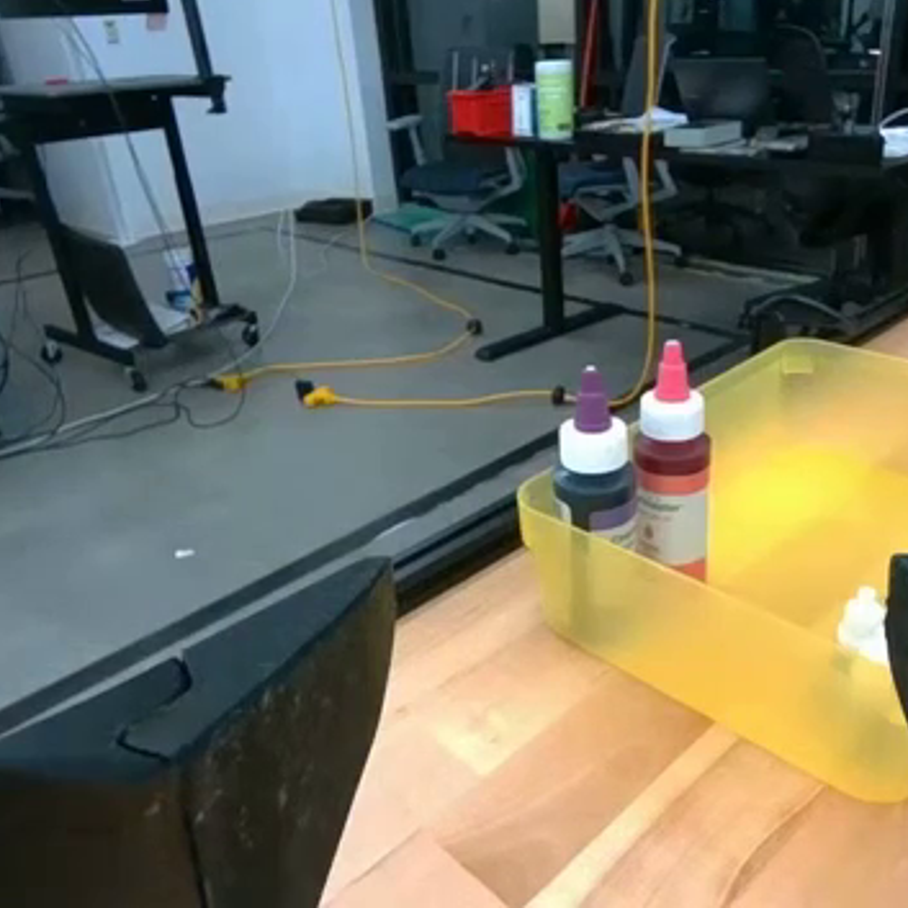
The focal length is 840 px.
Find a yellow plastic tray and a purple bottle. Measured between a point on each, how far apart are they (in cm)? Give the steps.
Yellow plastic tray: at (855, 430), depth ≈ 50.2 cm
Purple bottle: at (598, 472), depth ≈ 33.6 cm
Gap across the image ≈ 16.3 cm
Depth gap = 50.2 − 33.6 = 16.6 cm
Total distance = √(gap across the image² + depth gap²) = √(16.3² + 16.6²) = 23.3 cm
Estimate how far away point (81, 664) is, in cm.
166.2
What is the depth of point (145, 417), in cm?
272.1
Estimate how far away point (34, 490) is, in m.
2.313
